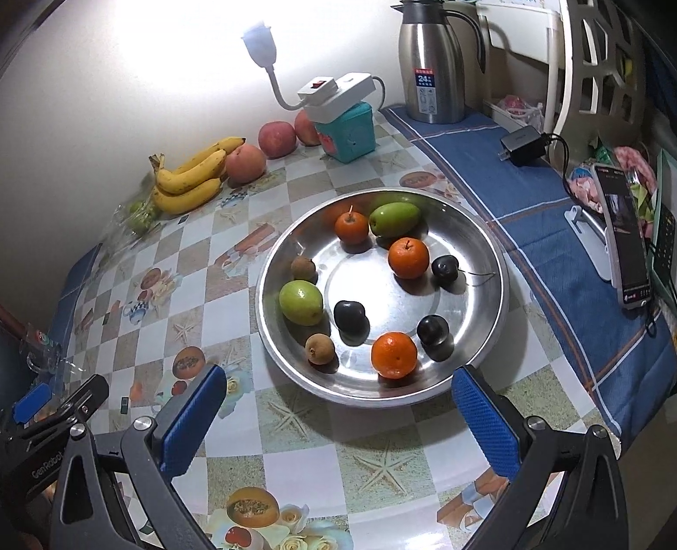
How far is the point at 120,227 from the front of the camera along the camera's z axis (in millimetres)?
429

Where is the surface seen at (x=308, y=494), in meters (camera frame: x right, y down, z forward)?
(-0.023, 0.173, 0.157)

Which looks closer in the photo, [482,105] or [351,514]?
[351,514]

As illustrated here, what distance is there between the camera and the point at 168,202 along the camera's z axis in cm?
43.6

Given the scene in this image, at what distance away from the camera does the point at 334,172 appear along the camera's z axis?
394mm

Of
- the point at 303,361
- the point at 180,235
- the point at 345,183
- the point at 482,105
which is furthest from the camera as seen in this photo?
the point at 482,105

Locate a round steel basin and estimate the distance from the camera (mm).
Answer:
(490,339), 173 mm

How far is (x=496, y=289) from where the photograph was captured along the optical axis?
0.657 ft

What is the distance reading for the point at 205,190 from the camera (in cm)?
43.2

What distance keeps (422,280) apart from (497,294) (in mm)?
78

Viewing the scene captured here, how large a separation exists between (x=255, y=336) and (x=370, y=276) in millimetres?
134

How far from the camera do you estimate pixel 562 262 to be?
0.221m

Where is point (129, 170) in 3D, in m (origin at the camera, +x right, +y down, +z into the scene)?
(-0.508, -0.266, 0.469)

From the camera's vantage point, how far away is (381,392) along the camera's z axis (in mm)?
187

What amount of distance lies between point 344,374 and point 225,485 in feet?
0.520

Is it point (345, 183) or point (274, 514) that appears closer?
point (274, 514)

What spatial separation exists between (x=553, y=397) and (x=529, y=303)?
94mm

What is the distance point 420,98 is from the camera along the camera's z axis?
41.4 cm
